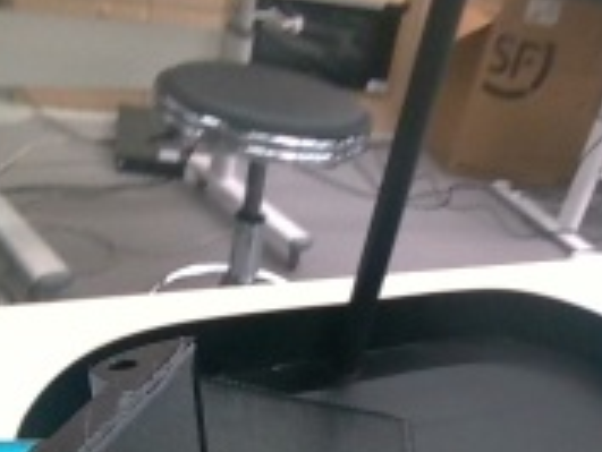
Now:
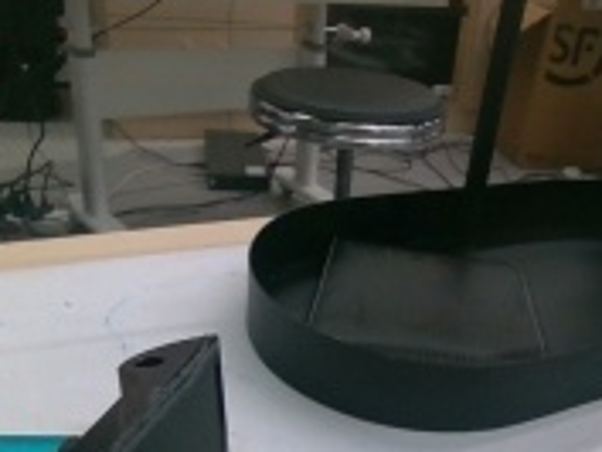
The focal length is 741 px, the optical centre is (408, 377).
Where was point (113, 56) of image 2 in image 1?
[10, 17]
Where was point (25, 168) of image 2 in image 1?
out of view
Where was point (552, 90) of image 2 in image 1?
[489, 100]
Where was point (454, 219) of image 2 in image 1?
[336, 342]
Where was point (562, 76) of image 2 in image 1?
[500, 88]
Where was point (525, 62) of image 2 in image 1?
[461, 71]
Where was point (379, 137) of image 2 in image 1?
[294, 152]
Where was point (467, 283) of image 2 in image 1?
[340, 448]
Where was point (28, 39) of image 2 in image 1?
out of view
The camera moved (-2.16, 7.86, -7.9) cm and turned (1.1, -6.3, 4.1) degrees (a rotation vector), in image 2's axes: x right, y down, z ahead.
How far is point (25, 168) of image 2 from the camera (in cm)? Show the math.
Same point in image 1: out of view, so can't triangulate
Estimated depth: about 191.5 cm
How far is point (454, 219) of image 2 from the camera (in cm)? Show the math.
Same point in image 1: (336, 342)
Lens distortion: small
With the camera's turn undone = (336, 342) rotated by (-1.1, 6.3, -4.1) degrees = (416, 359)
Parallax in y = 359 - 219 = 140 px
Pixels from centre = 359 - 377 = -18 px
Depth = (focal length * move down - pixels from centre * move ahead) / parallax = (741 * 7.86 - (-18) * (-7.9)) / 140 = (5824.26 - 142.2) / 140 = 5682.06 / 140 = 40.6 cm
